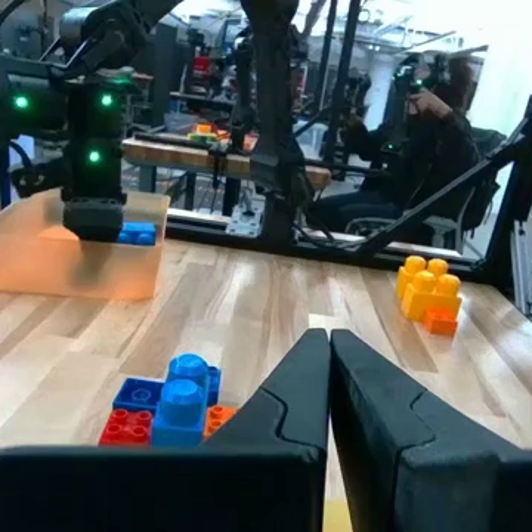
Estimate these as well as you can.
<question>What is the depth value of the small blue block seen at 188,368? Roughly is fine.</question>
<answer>32 cm</answer>
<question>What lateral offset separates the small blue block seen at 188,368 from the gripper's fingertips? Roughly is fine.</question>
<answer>left by 8 cm</answer>
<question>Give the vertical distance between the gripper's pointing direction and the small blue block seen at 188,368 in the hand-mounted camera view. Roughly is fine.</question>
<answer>down by 11 cm</answer>
